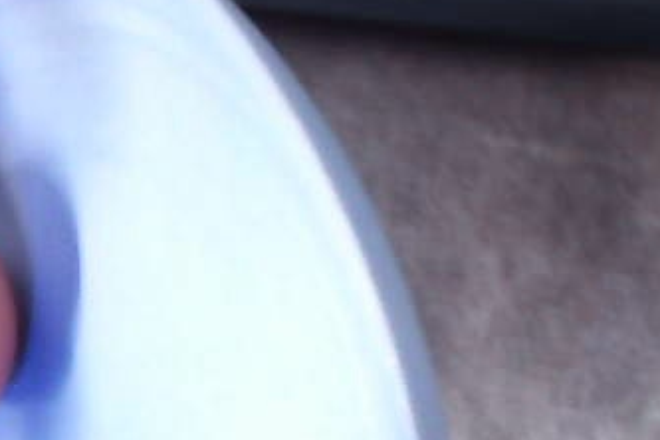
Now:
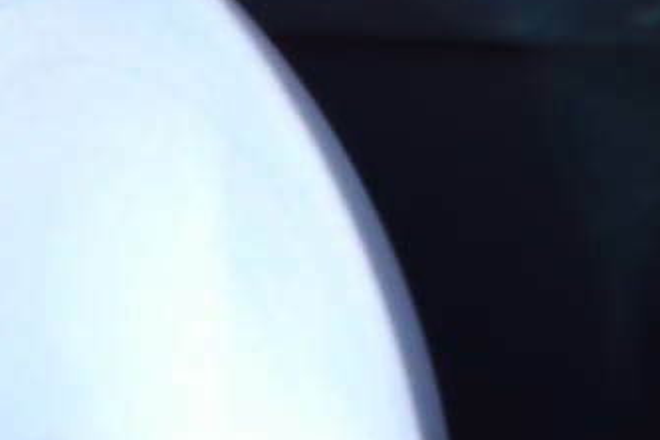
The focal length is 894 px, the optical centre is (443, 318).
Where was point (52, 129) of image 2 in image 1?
out of view
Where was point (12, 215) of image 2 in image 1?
out of view
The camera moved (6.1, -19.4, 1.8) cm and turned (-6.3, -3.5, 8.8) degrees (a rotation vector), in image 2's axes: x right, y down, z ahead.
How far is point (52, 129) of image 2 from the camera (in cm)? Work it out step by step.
Same point in image 1: out of view, so can't triangulate
Estimated depth ~ 16.0 cm
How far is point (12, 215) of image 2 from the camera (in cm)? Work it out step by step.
Same point in image 1: out of view, so can't triangulate
Estimated depth ~ 17.4 cm
